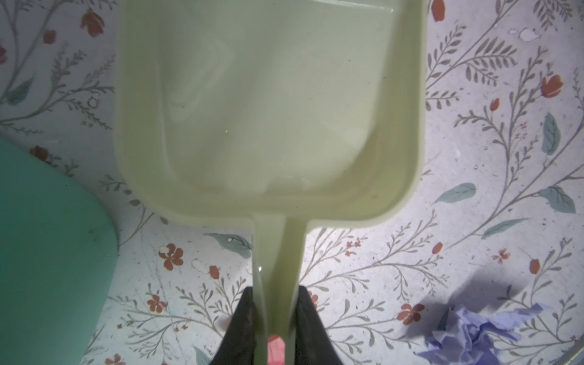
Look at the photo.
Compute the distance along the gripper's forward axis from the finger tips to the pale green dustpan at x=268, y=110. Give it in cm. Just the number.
5.0
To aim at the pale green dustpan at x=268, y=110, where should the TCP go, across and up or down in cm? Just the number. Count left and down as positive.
+0.2, -7.1
